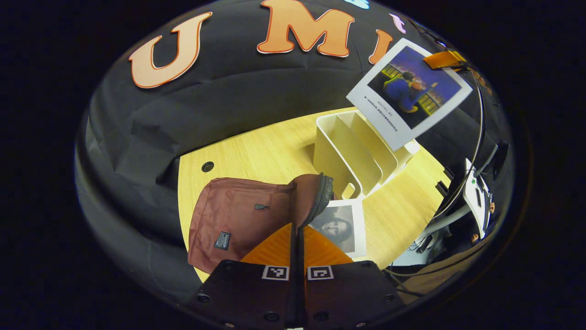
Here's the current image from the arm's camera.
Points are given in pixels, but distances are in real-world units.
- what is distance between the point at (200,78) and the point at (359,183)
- The distance is about 21.8 inches.
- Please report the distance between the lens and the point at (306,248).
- 3.8 inches from the camera.
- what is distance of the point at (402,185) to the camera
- The point at (402,185) sits about 17.6 inches away.
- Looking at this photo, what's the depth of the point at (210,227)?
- Estimated at 10.6 inches.
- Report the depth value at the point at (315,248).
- About 3.7 inches from the camera.
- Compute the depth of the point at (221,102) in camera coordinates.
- About 16.6 inches.
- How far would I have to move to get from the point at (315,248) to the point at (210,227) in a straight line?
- Around 11.0 inches.
